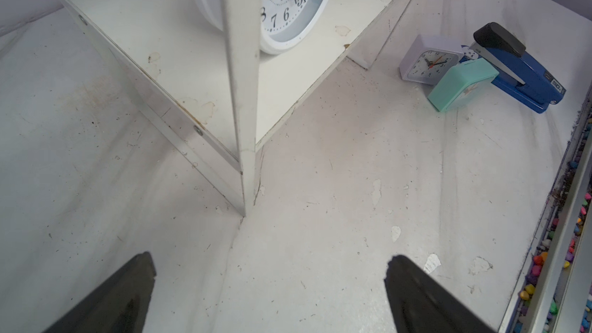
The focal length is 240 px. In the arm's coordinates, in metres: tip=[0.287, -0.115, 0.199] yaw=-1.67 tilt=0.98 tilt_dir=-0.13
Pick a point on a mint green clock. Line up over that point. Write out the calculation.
Mint green clock: at (465, 79)
Spot straight below the gripper: (266, 273)
Error right in the picture ~ 0.258 m
Error up in the picture ~ 0.208 m
Picture right, in the arm's axes = (cos(yaw), sin(yaw)) = (cos(-1.67), sin(-1.67)) = (-0.099, -0.995)
Picture up, in the arm's axes = (-sin(yaw), cos(yaw)) = (0.995, -0.099)
Move = error right * picture right + error up * picture up = 0.258 * (-0.099, -0.995) + 0.208 * (0.995, -0.099) = (0.181, -0.277) m
New position = tip + move = (0.287, -0.115) + (0.181, -0.277) = (0.468, -0.392) m
Distance to move = sqrt(0.181**2 + (-0.277)**2) = 0.331 m
Lined up already (within 0.02 m)? 0.331 >= 0.02, so no
